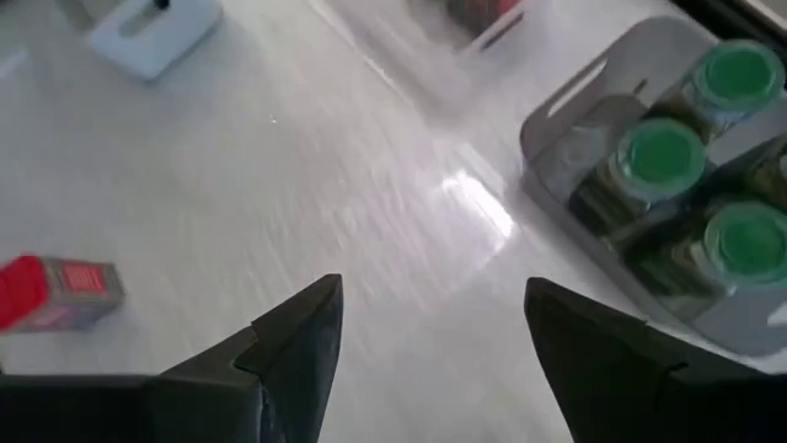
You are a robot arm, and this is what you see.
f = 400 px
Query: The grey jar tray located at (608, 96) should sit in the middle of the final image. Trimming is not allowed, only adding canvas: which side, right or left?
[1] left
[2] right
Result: 2
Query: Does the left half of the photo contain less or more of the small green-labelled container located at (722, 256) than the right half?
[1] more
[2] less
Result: 2
